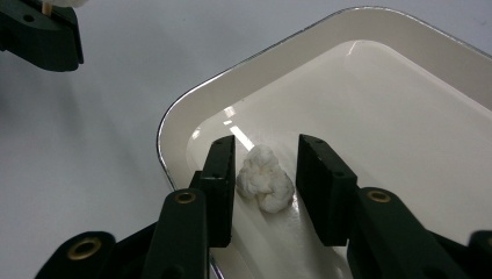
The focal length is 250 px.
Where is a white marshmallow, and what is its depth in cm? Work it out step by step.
Pixel: (263, 181)
Endpoints: (246, 157), (279, 209)
Apparent size = √((279 − 246)² + (209 − 157)²) = 62 px
Real size ≈ 2.6 cm
Distance = focal length × real size / apparent size = 250 × 2.6 / 62 = 10.5 cm
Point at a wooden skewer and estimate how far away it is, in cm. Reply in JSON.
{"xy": [46, 12], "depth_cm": 8.8}
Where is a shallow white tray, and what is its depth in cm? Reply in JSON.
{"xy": [371, 84], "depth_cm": 13.6}
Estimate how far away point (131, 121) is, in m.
0.14
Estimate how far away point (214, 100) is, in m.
0.13
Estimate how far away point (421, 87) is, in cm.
13.1
